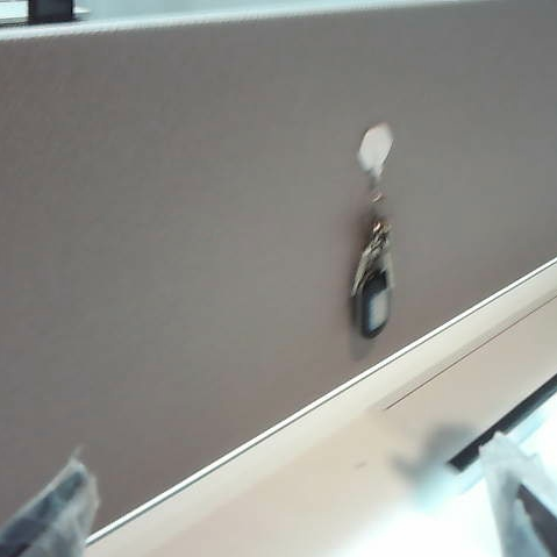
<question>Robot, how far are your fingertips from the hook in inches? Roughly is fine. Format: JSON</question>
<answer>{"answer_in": 13}</answer>
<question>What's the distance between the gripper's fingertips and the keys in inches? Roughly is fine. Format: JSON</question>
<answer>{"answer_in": 14}</answer>
